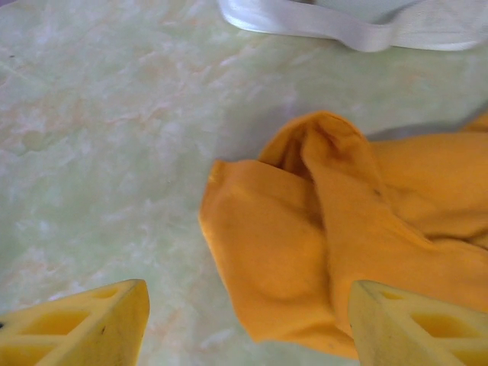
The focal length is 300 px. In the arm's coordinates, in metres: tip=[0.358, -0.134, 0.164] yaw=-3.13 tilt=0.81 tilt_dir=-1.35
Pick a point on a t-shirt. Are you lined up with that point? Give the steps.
T-shirt: pixel (335, 229)
Spot straight below the gripper: (283, 272)
Error right in the image ≈ 0.034 m
Error up in the image ≈ 0.026 m
Image right, in the arm's axes = (cos(yaw), sin(yaw)) = (cos(-3.13), sin(-3.13)) = (-1.000, -0.012)
Image up, in the arm's axes = (-sin(yaw), cos(yaw)) = (0.012, -1.000)
Move = error right * image right + error up * image up = 0.034 * (-1.000, -0.012) + 0.026 * (0.012, -1.000) = (-0.034, -0.026) m
Target = tip + move = (0.358, -0.134) + (-0.034, -0.026) = (0.324, -0.160) m
Distance to move = sqrt((-0.034)^2 + (-0.026)^2) = 0.043 m
Lined up (within 0.02 m)? 0.043 >= 0.02, so no
